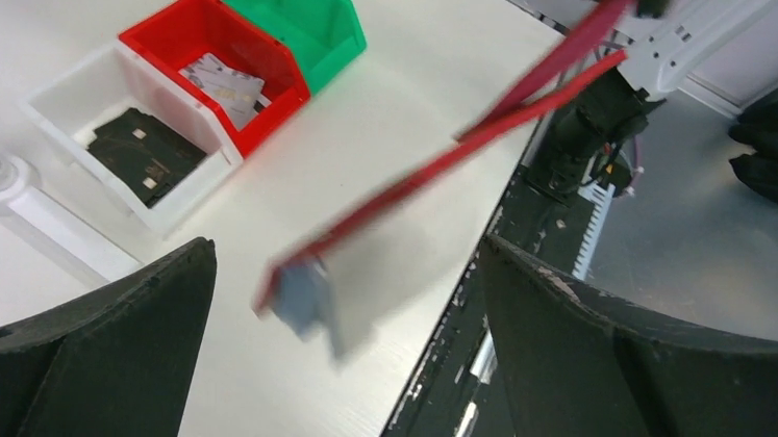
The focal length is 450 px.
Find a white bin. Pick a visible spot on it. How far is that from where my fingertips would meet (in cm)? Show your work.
Where the fingertips would meet: pixel (346, 244), depth: about 14.9 cm
White bin: pixel (113, 82), depth: about 49.0 cm
Forward = object depth - fingertip depth = 49.0 - 14.9 = 34.1 cm
Right of the fingertips: about -26.1 cm
Down from the fingertips: about -13.5 cm
Total distance = sqrt(forward^2 + right^2 + down^2) = sqrt(34.1^2 + (-26.1)^2 + (-13.5)^2) = 45.0 cm
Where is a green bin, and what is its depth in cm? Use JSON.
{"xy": [287, 2], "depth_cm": 61.7}
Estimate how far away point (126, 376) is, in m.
0.090
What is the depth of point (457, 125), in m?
0.608
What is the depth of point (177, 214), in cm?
44.7
